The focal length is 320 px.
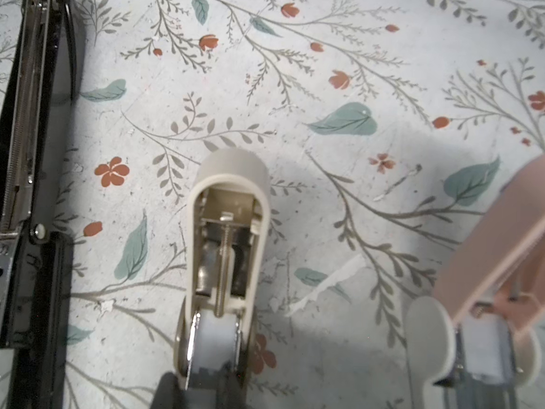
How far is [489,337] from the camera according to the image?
121mm

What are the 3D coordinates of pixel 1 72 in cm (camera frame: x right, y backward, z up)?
(-16.3, -16.1, 7.6)

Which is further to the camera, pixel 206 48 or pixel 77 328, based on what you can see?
pixel 206 48

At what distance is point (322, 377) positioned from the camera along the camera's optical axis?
0.129m

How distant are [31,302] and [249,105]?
0.134m

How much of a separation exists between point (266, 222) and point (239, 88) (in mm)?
112

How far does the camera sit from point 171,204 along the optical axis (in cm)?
14.6

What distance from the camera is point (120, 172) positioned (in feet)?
0.485

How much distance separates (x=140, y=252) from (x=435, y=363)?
0.117 meters

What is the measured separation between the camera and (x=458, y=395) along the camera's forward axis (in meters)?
0.120

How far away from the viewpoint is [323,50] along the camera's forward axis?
0.629 ft

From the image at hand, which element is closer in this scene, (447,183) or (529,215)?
(529,215)

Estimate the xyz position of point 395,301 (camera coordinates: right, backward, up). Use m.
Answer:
(0.048, -0.145, -0.037)

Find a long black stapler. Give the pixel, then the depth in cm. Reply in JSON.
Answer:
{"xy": [19, 230], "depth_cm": 10.4}

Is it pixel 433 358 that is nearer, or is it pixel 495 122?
pixel 433 358

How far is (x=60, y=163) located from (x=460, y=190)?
188mm

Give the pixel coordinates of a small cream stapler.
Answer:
[224, 238]

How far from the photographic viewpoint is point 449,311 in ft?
0.391

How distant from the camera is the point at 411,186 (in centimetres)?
16.6
